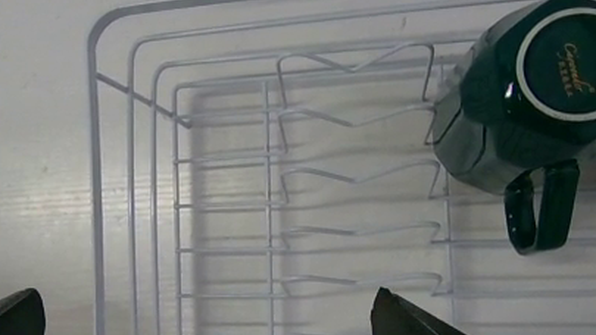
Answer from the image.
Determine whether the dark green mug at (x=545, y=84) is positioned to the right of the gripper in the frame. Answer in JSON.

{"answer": true}

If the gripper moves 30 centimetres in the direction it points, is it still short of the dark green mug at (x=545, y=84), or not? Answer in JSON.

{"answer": false}

